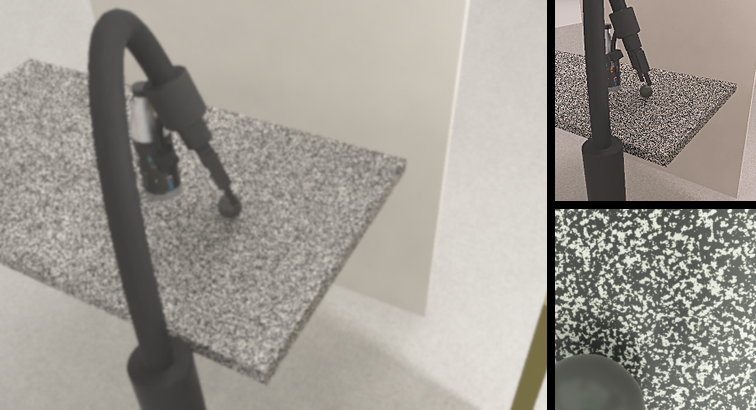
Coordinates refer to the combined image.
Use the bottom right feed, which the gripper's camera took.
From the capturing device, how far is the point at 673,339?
0.138 m

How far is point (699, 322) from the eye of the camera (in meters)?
0.135

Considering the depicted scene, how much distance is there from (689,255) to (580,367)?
54 millimetres

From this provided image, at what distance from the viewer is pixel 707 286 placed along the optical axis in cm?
13.0

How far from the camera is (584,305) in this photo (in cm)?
13.5

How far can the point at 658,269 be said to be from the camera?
12.8 centimetres

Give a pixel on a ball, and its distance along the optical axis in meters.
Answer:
[586,409], 0.106 meters

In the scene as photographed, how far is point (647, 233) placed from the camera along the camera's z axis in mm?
124

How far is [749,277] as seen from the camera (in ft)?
0.421

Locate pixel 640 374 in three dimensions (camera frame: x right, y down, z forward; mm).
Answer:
(-6, 26, 144)

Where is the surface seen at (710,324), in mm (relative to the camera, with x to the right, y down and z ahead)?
(20, 6, 135)

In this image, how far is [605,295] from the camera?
0.435 ft
